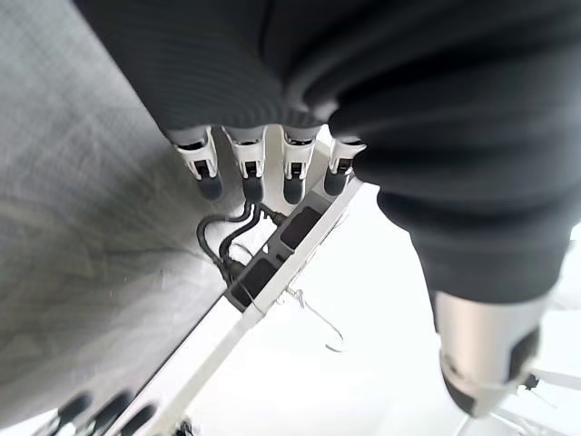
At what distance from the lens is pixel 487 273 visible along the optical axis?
0.061 meters

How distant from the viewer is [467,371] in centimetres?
8.2

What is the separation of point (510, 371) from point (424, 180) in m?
0.062

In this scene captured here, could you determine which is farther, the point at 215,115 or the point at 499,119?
the point at 215,115

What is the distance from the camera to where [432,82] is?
4.7 cm

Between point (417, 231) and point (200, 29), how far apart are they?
0.063 m

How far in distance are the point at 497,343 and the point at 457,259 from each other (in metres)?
0.029

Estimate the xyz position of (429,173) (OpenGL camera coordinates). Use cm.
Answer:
(2.7, 1.2, -5.7)

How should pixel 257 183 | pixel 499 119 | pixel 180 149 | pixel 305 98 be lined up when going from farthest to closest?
pixel 257 183, pixel 180 149, pixel 305 98, pixel 499 119

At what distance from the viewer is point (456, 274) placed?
2.61 inches

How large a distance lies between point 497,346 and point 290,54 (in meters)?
0.087

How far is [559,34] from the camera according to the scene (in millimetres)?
43

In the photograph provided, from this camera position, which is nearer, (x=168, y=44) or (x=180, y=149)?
(x=168, y=44)

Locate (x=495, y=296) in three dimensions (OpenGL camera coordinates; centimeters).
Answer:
(4.4, -1.4, -6.3)

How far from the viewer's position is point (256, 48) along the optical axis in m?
0.064

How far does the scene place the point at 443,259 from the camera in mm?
65

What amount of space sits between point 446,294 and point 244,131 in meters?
0.097

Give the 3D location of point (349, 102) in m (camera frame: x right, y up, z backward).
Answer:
(0.011, 0.028, -0.060)

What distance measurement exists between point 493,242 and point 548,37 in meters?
0.034

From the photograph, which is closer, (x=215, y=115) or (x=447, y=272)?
(x=447, y=272)

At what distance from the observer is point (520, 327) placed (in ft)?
0.218

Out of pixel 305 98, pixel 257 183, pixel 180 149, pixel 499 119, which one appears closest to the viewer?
pixel 499 119

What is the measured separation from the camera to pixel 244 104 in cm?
8.6
